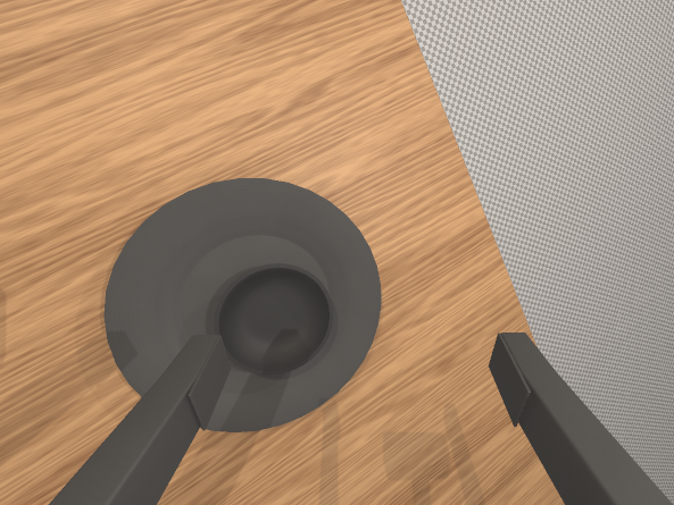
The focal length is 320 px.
**Question:** Quick one: the point at 570,97 or the plate seen at 206,258, which is farther out from the camera?
**Answer:** My answer is the point at 570,97.

**Question:** How far from the camera would you say the point at 548,323 is, in cm?
**Answer:** I'd estimate 118.6 centimeters.

**Question:** How far apart are the point at 452,68 and the plate seen at 206,258 in real space, point to point, in cm?
**Answer:** About 102.0 centimeters, straight-line.

**Question:** what is distance of the point at 21,336 to the camera
(in cm)
**Answer:** 23.1 centimeters, roughly.

